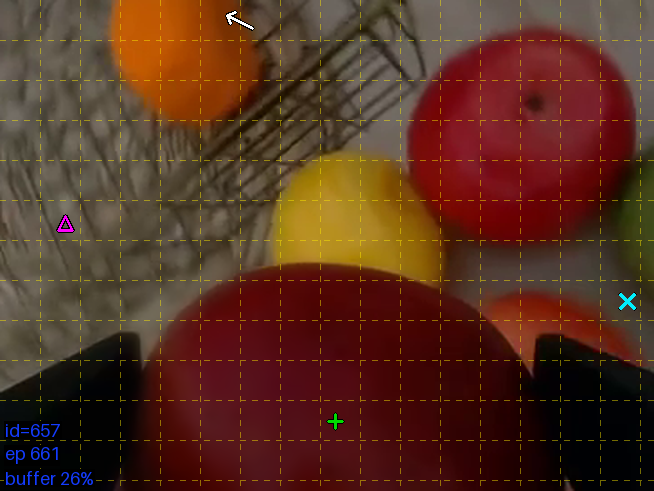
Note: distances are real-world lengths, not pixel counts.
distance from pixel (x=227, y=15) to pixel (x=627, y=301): 21.3 centimetres
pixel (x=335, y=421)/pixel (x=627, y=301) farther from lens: pixel (x=627, y=301)
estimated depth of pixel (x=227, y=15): 26.7 centimetres
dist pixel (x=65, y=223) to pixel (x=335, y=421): 32.3 centimetres
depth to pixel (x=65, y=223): 36.1 centimetres
